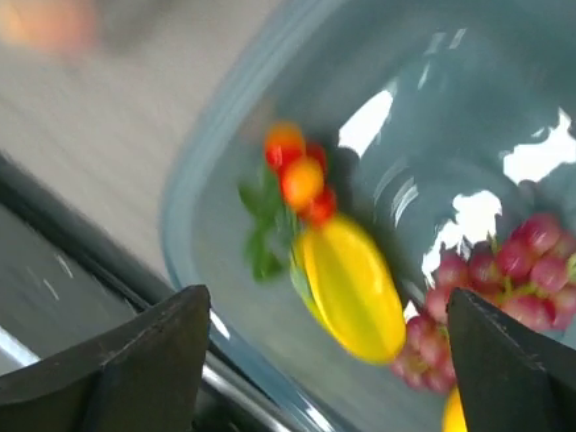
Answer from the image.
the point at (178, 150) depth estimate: 366 mm
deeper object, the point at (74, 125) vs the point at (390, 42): The point at (74, 125)
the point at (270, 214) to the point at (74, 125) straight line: 180 mm
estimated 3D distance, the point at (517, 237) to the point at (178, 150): 228 mm
